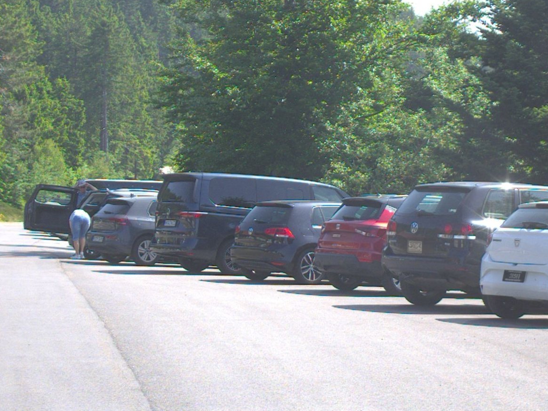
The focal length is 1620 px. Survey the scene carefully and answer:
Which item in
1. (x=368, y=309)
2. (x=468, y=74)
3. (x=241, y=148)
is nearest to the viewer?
(x=368, y=309)

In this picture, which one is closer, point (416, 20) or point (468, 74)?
point (468, 74)

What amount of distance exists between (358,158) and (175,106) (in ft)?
25.3

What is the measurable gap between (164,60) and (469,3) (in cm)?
1303

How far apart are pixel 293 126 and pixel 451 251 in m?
20.2

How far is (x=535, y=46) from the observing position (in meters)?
33.1

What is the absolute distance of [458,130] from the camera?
36.8 metres

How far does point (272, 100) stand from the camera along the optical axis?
135 feet

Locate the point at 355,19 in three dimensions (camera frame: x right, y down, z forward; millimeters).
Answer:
(2138, -4848, 42366)

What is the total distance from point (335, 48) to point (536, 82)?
327 inches

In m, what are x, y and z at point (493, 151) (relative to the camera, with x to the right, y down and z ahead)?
(4.41, -1.08, 32.65)

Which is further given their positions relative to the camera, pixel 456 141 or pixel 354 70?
pixel 354 70

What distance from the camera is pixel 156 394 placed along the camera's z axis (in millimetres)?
11448

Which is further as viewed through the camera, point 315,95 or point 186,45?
point 186,45

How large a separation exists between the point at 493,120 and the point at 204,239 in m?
7.41

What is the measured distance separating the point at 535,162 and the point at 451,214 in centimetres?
1319

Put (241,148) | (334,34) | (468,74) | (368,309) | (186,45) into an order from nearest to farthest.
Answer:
(368,309) → (468,74) → (334,34) → (241,148) → (186,45)

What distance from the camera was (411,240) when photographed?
21.5 m

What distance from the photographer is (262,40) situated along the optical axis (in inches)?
1650

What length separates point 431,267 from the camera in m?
21.0

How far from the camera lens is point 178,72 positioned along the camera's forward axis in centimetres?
5117

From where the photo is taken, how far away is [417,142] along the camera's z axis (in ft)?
132

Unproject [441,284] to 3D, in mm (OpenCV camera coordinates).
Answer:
(2202, 1029, 21338)
